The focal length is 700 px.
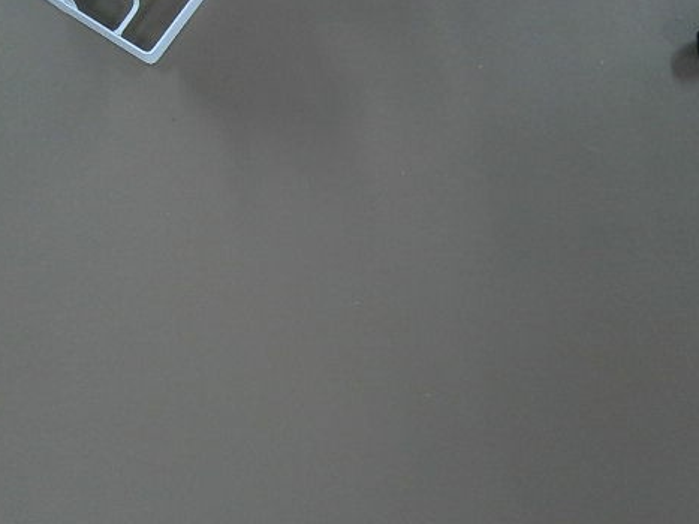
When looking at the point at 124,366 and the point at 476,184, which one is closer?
the point at 124,366

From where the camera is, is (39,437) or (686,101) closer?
(39,437)

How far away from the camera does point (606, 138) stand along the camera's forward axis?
467 mm

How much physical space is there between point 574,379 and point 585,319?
38 mm

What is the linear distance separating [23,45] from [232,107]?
5.51 inches

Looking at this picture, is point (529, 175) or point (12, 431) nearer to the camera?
point (12, 431)

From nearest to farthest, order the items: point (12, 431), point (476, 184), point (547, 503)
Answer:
point (12, 431) < point (547, 503) < point (476, 184)

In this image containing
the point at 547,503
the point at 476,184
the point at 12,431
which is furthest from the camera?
the point at 476,184

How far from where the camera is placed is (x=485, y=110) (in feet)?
1.513

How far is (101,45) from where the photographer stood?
439mm

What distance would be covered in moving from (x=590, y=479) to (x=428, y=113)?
247mm

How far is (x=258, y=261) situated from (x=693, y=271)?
279 millimetres

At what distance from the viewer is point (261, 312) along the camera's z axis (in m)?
0.421

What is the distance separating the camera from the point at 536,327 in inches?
17.30

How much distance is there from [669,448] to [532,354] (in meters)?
0.100

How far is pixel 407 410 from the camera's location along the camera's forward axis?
16.59 inches

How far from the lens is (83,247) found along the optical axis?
1.364 feet

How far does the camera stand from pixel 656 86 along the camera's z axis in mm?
478

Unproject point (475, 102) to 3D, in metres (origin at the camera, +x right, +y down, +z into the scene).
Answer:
(0.083, -0.105, 0.461)

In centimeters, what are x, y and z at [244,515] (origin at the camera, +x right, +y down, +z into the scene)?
(-6.0, 14.5, 40.1)

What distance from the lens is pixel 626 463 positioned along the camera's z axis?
43.1cm

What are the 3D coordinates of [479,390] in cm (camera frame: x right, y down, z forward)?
(7.9, 7.7, 42.9)

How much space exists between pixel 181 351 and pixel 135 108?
0.513ft
